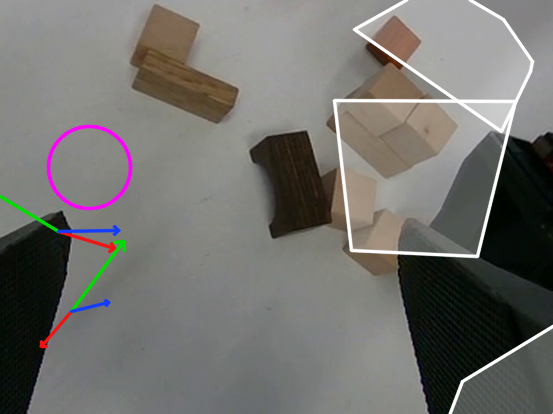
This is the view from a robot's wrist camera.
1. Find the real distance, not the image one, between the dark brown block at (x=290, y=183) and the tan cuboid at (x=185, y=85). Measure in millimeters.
85 millimeters
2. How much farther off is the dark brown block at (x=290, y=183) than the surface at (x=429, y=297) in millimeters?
220 millimeters
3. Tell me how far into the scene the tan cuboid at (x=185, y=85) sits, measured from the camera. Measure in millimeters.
330 millimeters
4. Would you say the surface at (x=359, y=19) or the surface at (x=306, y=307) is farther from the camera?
The surface at (x=359, y=19)
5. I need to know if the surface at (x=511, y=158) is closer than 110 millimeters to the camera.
No
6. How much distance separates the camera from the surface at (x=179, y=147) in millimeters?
352 millimeters
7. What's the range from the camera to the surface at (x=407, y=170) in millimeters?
420 millimeters
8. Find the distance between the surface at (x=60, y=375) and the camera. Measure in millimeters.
301 millimeters
